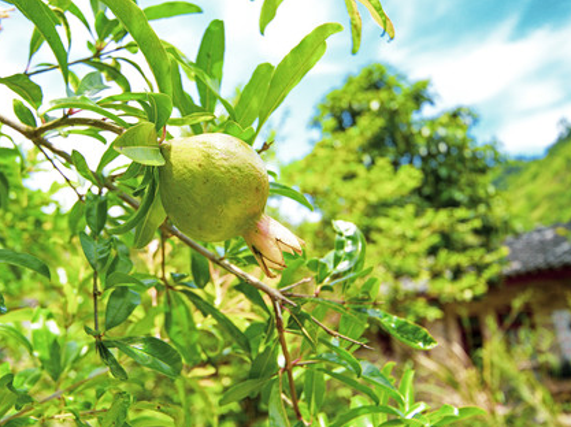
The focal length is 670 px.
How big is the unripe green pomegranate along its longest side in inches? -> 3.2 inches
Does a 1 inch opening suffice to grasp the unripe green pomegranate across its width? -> no
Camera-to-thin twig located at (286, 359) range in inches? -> 15.3 inches
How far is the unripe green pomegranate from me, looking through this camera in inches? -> 12.7 inches
